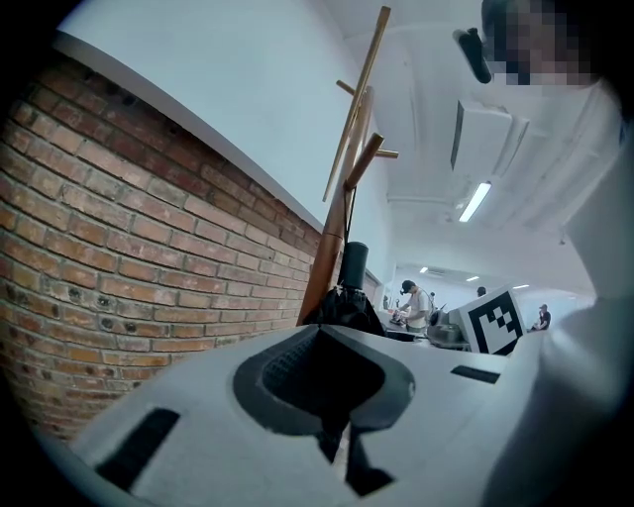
Query: Could you check if the surface at <416, 304> is closer to the camera than 100 cm?
A) Yes
B) No
Result: B) No
Query: Of the umbrella at <349, 297> and the stand at <341, 197>, is the latter farther from the camera?
A) Yes
B) No
Result: A) Yes
Query: Distance from camera: which is greater, the surface at <264, 270> or the surface at <372, 171>?
A) the surface at <264, 270>
B) the surface at <372, 171>
Result: B) the surface at <372, 171>
Query: Please estimate how far the stand at <341, 197> lies from the umbrella at <349, 297>.
A) 14.6 cm
B) 23.2 cm
Result: A) 14.6 cm
Query: What depth does the camera see the surface at <344, 116> at?
A) 55.2 cm
B) 80.5 cm
Result: B) 80.5 cm
Query: The surface at <375, 204>: more than 300 cm from the lens or not?
A) No
B) Yes
Result: A) No
Query: distance from camera to the surface at <449, 184>?
A) 194.3 cm
B) 100.3 cm
C) 376.5 cm
Result: A) 194.3 cm
Query: is the surface at <274, 271> further away than 30 cm from cam
A) No
B) Yes
Result: B) Yes
